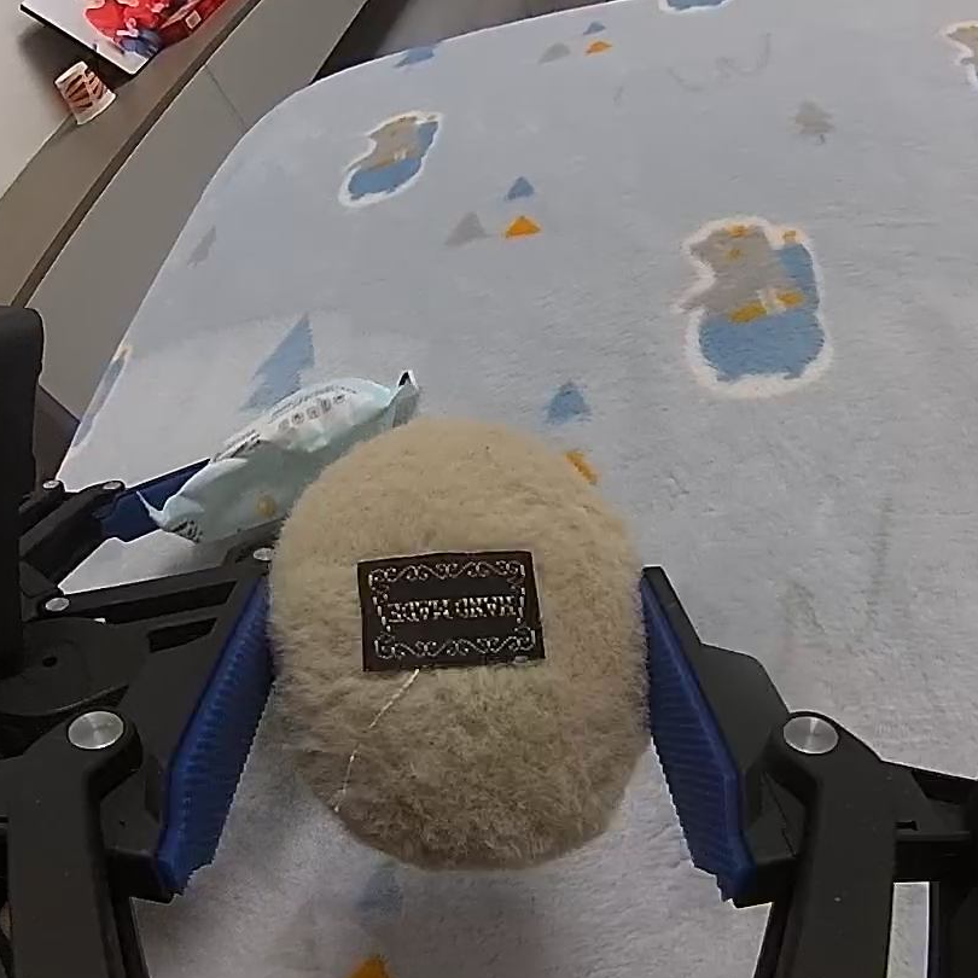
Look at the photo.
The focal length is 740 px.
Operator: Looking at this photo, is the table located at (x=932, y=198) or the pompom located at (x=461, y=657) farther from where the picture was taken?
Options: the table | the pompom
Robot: the table
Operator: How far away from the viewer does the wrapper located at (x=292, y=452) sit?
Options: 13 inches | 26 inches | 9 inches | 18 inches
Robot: 9 inches
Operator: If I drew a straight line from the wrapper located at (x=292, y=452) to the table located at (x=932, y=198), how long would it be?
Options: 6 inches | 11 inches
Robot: 11 inches
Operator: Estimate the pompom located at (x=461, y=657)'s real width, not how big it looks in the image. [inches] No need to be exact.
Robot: 2 inches
